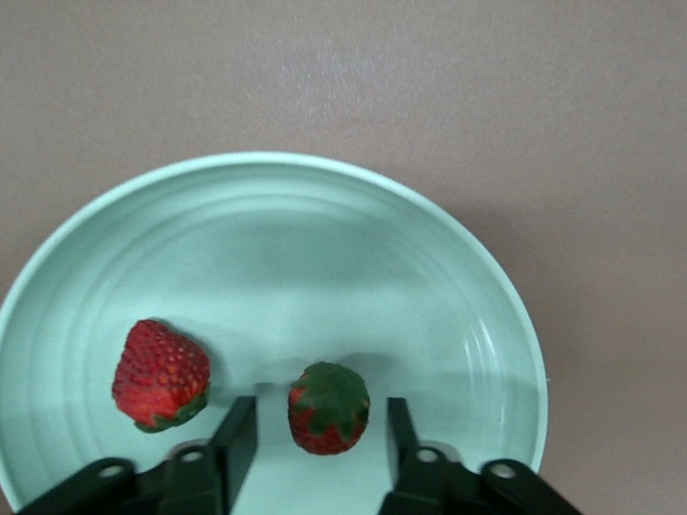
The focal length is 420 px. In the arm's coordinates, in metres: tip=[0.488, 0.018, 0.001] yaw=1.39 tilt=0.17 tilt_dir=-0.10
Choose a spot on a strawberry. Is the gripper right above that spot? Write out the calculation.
Strawberry: at (161, 383)
Where the gripper would land: (320, 419)
Error right in the picture ≈ -0.051 m
Error up in the picture ≈ 0.028 m
Picture right, in the arm's axes = (cos(yaw), sin(yaw)) = (cos(1.39), sin(1.39)) = (0.180, 0.984)
Picture up, in the arm's axes = (-sin(yaw), cos(yaw)) = (-0.984, 0.180)
Move = error right × picture right + error up × picture up = -0.051 × (0.180, 0.984) + 0.028 × (-0.984, 0.180) = (-0.037, -0.045) m
Goal = tip + move = (0.488, 0.018) + (-0.037, -0.045) = (0.451, -0.027) m
Distance to move = √((-0.037)² + (-0.045)²) = 0.058 m
Lined up (within 0.02 m)? 0.058 ≥ 0.02, so no
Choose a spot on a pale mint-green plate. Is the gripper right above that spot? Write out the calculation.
Pale mint-green plate: at (292, 260)
Where the gripper would land: (320, 419)
Error right in the picture ≈ -0.008 m
Error up in the picture ≈ 0.063 m
Picture right, in the arm's axes = (cos(yaw), sin(yaw)) = (cos(1.39), sin(1.39)) = (0.180, 0.984)
Picture up, in the arm's axes = (-sin(yaw), cos(yaw)) = (-0.984, 0.180)
Move = error right × picture right + error up × picture up = -0.008 × (0.180, 0.984) + 0.063 × (-0.984, 0.180) = (-0.063, 0.003) m
Goal = tip + move = (0.488, 0.018) + (-0.063, 0.003) = (0.425, 0.021) m
Distance to move = √((-0.063)² + 0.003²) = 0.063 m
Lined up (within 0.02 m)? 0.063 ≥ 0.02, so no
